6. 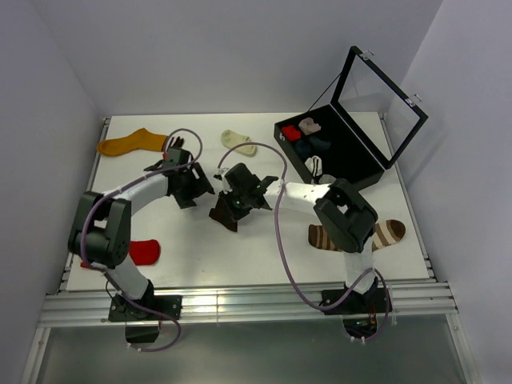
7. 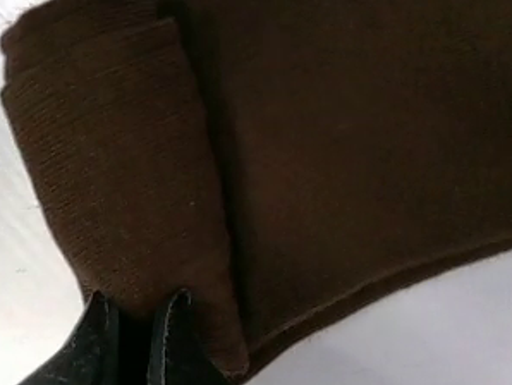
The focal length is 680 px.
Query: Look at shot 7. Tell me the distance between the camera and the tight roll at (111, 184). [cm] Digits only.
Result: 12.6
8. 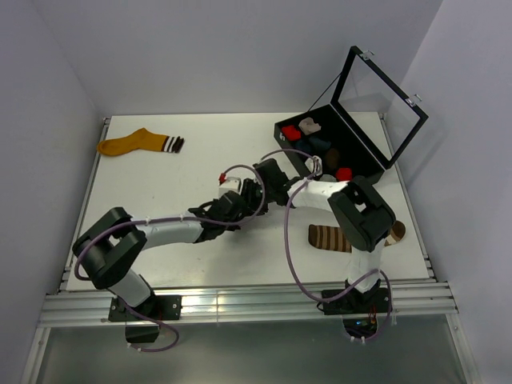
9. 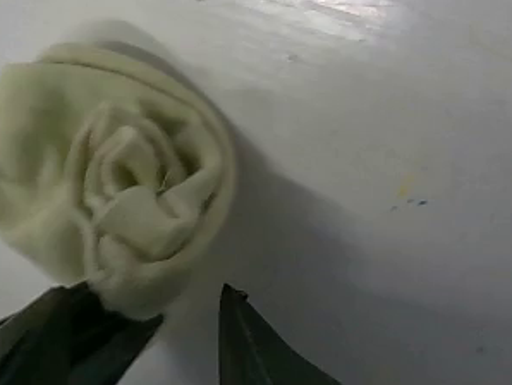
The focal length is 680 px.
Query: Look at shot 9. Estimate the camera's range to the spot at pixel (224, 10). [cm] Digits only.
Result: 13.8
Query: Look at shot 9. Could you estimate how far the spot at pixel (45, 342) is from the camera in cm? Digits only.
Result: 11.4
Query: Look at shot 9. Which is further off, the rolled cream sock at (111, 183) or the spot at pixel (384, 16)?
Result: rolled cream sock at (111, 183)
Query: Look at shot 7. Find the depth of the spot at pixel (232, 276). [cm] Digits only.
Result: 14.5
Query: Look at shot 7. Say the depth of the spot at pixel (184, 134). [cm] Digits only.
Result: 13.2
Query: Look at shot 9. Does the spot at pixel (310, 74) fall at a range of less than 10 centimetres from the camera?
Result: no
